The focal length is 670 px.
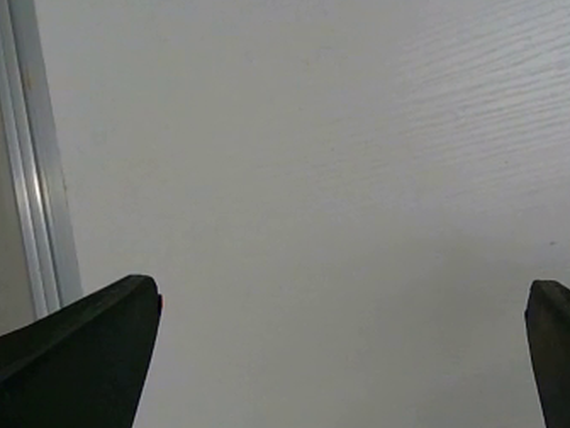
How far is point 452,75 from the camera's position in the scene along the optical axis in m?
0.364

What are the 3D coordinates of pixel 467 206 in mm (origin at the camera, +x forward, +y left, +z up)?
(358, -100, 4)

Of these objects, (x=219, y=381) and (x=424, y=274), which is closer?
(x=424, y=274)

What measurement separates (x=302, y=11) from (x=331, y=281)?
162 mm

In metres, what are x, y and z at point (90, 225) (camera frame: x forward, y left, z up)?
(0.461, 0.128, -0.007)

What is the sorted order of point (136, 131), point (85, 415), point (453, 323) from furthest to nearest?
point (136, 131) → point (453, 323) → point (85, 415)

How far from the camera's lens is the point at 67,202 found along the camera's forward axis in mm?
488

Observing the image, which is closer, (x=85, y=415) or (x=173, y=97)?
(x=85, y=415)

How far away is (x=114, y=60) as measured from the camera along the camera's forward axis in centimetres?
45.7

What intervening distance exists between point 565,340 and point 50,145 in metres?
0.444

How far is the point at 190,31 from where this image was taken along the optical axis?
1.422 feet

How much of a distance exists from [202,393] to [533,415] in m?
0.201

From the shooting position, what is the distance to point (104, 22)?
1.514 ft

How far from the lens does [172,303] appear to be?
0.434m

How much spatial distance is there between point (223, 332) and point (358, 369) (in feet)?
0.295

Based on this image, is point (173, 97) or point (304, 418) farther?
point (173, 97)

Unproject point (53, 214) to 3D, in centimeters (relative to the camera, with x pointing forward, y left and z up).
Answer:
(49.9, 16.5, -0.1)

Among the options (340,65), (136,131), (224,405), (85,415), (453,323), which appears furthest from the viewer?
(136,131)

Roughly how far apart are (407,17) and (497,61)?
0.191ft

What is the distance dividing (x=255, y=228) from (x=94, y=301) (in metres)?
0.282

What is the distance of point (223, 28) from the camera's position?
42.4 centimetres

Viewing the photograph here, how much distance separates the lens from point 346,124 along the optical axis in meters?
0.388

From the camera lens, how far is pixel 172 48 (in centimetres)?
43.9
